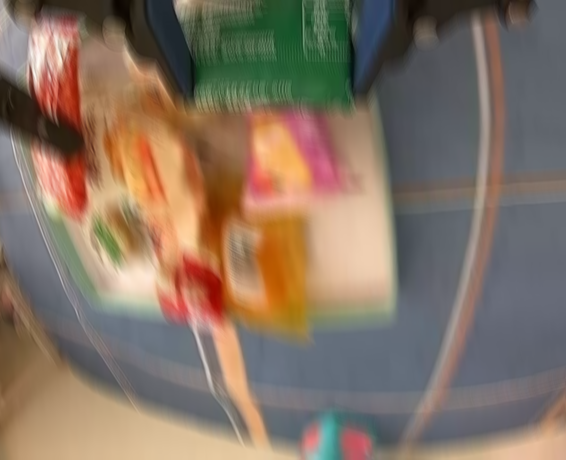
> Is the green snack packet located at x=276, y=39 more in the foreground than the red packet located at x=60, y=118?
Yes
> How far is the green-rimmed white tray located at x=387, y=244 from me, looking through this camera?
19.9 centimetres
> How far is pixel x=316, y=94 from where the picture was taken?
9.9 centimetres
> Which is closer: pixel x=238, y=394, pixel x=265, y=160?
Pixel x=265, y=160
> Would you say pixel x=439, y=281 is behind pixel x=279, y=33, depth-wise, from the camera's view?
Yes
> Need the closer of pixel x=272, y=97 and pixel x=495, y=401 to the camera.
Pixel x=272, y=97
